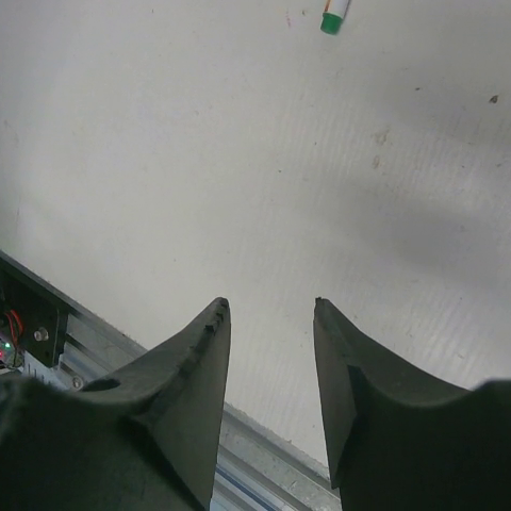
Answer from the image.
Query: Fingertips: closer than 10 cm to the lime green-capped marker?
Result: no
